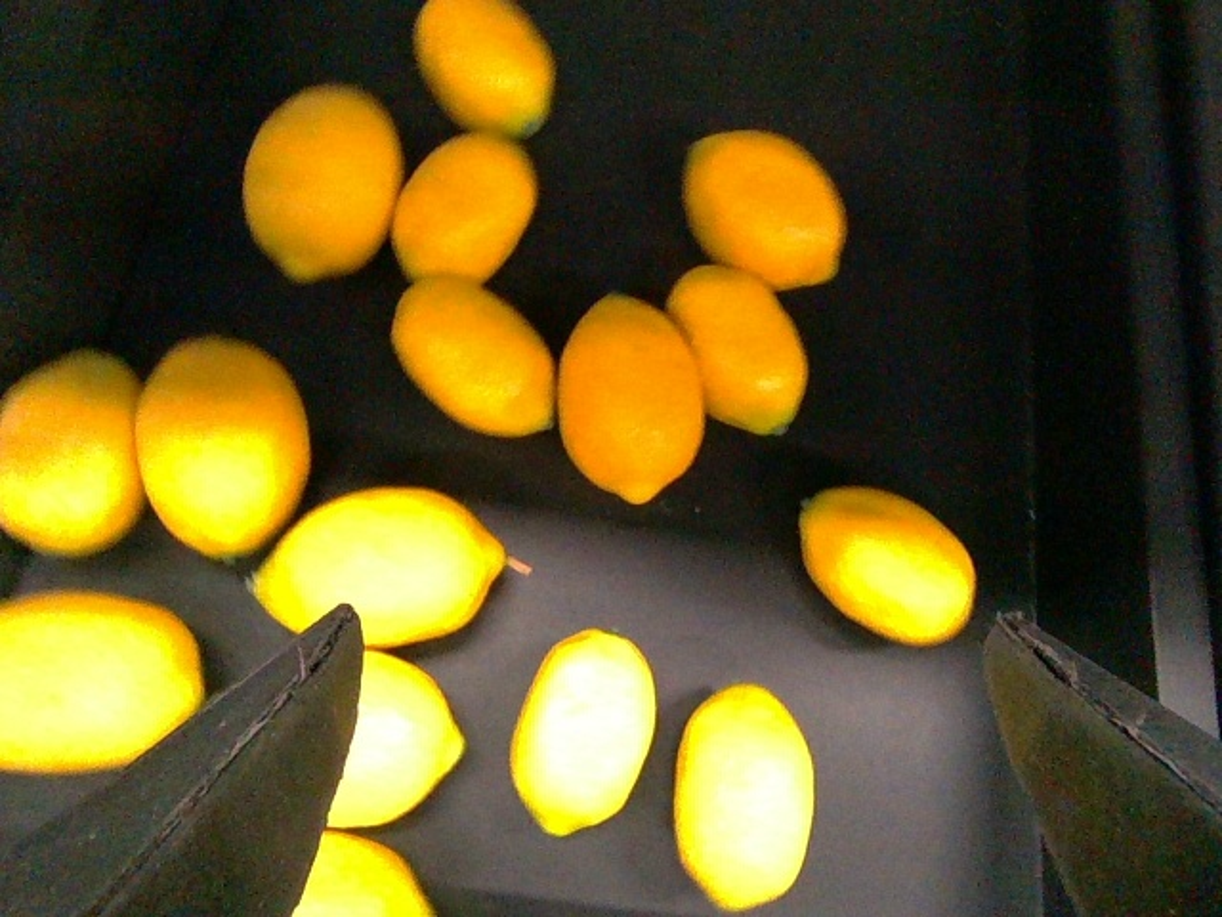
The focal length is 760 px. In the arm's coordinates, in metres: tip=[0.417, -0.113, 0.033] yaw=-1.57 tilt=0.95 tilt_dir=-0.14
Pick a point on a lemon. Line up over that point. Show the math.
Lemon: pixel (583, 730)
Going straight down, the gripper lands at: (526, 737)
Offset right in the picture: about 0.020 m
Offset up in the picture: about 0.003 m
Picture right, in the arm's axes = (cos(yaw), sin(yaw)) = (cos(-1.57), sin(-1.57)) = (0.001, -1.000)
Picture up, in the arm's axes = (-sin(yaw), cos(yaw)) = (1.000, 0.001)
Move = offset right * picture right + offset up * picture up = 0.020 * (0.001, -1.000) + 0.003 * (1.000, 0.001) = (0.003, -0.020) m
New position = tip + move = (0.417, -0.113) + (0.003, -0.020) = (0.420, -0.133) m
Length of the move = sqrt(0.003^2 + (-0.020)^2) = 0.02022 m
Lined up to begin with (within 0.02 m)? 0.02022 >= 0.02, so no
